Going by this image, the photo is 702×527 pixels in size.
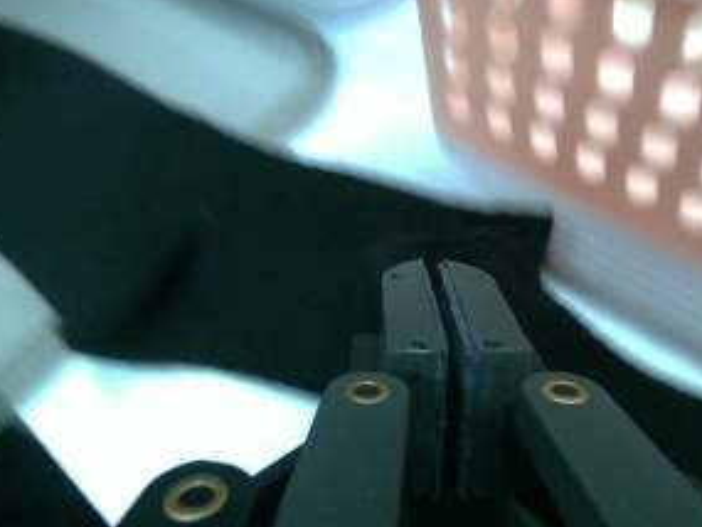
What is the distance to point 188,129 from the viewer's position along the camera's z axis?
0.662 feet

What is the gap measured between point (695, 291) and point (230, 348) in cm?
13.3

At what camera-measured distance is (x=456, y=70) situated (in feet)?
0.504

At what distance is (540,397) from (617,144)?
0.093 metres

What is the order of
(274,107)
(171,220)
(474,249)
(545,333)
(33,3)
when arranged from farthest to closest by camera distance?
1. (33,3)
2. (274,107)
3. (171,220)
4. (474,249)
5. (545,333)

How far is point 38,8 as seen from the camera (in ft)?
0.900

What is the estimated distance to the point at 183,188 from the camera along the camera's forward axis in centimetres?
18.6

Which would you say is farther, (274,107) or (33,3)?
(33,3)

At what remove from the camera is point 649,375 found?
127 mm

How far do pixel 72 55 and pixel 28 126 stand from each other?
0.040 m

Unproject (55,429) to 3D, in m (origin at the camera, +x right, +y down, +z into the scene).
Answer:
(-0.084, 0.048, 0.157)

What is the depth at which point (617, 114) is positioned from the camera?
0.412 ft

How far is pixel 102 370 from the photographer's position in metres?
0.165

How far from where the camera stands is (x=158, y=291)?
0.167m

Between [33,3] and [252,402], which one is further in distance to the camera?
[33,3]

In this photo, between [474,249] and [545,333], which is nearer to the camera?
[545,333]

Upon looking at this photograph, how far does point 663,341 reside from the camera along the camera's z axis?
139mm

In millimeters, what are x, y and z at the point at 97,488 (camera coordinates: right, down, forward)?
(-68, 60, 146)

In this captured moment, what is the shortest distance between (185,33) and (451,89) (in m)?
0.141

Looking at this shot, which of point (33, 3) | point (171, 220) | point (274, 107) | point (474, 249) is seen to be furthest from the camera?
point (33, 3)

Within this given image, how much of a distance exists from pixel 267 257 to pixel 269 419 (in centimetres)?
5.0

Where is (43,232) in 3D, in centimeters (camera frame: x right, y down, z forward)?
(-10.5, -1.1, 19.0)

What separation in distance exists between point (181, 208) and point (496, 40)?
0.111 m
